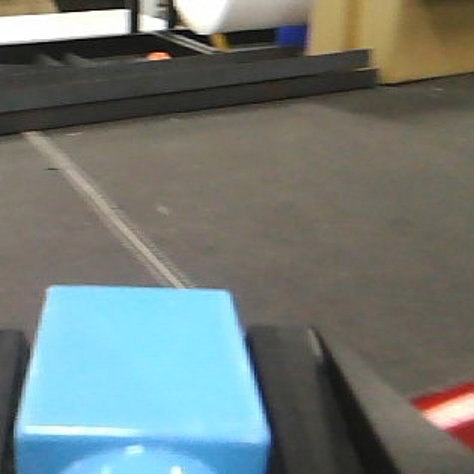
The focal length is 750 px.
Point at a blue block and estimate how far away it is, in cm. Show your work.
Position in the image: (140, 408)
Edge pixels: (15, 425), (270, 425)
Span in the image = 270 - 15 = 255 px
Physical span ~ 3.0 cm
Distance from the camera = focal length * physical span / span in the image = 750 * 3.0 / 255 = 8.8 cm
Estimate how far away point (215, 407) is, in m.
0.09
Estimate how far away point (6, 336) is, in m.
0.11
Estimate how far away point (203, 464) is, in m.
0.09
